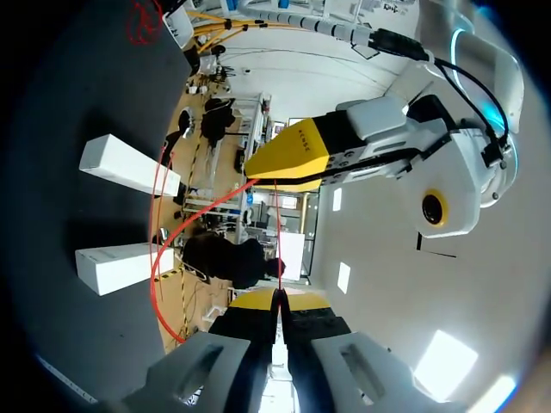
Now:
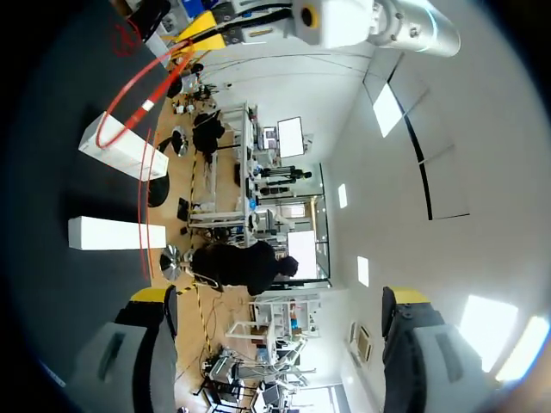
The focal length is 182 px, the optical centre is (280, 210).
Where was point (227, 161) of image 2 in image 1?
[231, 147]
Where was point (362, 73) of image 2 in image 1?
[384, 88]
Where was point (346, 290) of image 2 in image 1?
[323, 291]
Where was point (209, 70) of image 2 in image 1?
[230, 52]
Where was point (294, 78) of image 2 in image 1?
[315, 78]
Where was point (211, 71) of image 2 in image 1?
[232, 54]
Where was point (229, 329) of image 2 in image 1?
[206, 313]
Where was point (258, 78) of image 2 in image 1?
[279, 70]
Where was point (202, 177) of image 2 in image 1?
[203, 161]
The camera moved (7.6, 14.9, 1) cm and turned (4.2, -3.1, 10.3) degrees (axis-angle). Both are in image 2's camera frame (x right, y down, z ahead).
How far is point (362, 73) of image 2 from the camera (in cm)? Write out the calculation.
Match in image 1: (384, 88)
Lens distortion: too large to triangulate
Estimated depth ≈ 210.4 cm
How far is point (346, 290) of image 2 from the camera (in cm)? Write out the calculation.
Match in image 1: (323, 291)
Lens distortion: too large to triangulate
Estimated depth ≈ 431.8 cm
